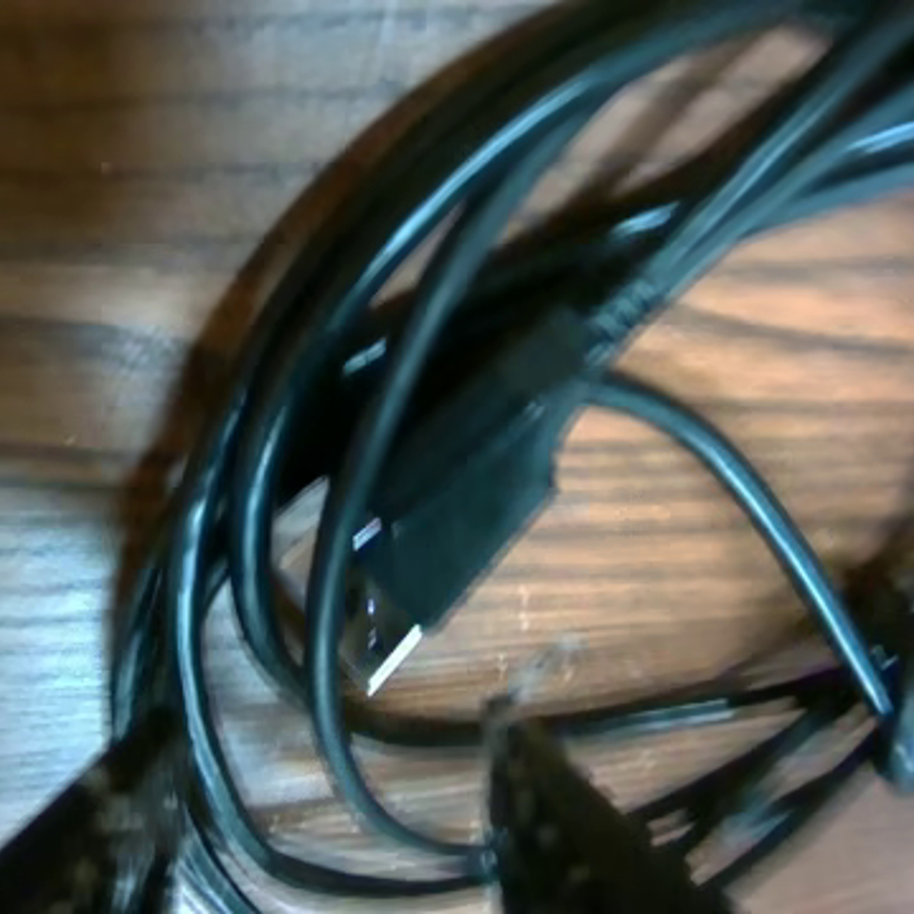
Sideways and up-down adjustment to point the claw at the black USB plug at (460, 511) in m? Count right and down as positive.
[0.015, -0.022]
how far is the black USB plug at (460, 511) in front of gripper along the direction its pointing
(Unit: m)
0.017
